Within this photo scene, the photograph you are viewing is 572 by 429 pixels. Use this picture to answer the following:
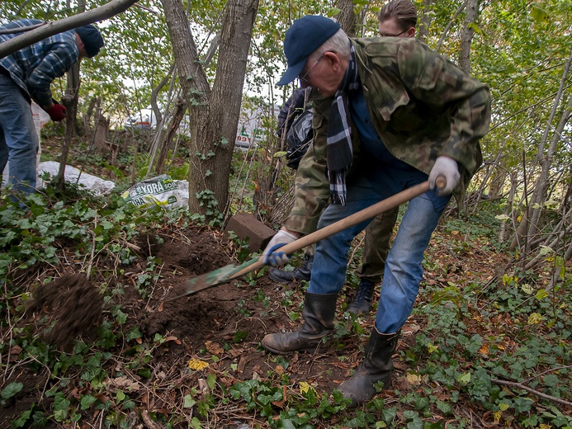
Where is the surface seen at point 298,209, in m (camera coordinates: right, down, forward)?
(0.07, -0.03, 2.20)

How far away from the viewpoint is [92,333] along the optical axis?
216cm

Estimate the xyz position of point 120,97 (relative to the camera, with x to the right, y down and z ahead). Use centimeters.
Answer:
(-358, -254, 803)

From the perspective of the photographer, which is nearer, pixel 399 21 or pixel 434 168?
pixel 434 168

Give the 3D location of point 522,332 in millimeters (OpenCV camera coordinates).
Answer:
(1791, 898, 2767)

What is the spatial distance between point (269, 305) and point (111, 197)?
2202 millimetres

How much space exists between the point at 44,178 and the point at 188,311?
2172mm

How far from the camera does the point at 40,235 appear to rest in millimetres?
2722

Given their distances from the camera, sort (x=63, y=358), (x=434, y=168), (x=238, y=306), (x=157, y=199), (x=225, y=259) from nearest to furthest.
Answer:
1. (x=434, y=168)
2. (x=63, y=358)
3. (x=238, y=306)
4. (x=225, y=259)
5. (x=157, y=199)

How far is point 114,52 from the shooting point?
297 inches

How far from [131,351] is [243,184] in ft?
7.37

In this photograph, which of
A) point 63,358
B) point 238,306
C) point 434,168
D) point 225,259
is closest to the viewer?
point 434,168

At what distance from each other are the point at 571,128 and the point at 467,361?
4594 millimetres

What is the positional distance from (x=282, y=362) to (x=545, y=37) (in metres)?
5.22

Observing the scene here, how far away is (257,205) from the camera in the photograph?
160 inches

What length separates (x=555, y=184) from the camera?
4.18m

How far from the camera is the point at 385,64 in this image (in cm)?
176

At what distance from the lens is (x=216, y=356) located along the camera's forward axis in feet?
7.33

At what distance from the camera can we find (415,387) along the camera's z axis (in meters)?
2.10

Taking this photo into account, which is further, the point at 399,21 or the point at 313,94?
the point at 399,21

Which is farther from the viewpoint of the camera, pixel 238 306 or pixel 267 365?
pixel 238 306

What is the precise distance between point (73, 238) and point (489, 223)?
6531mm

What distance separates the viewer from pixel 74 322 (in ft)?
6.68
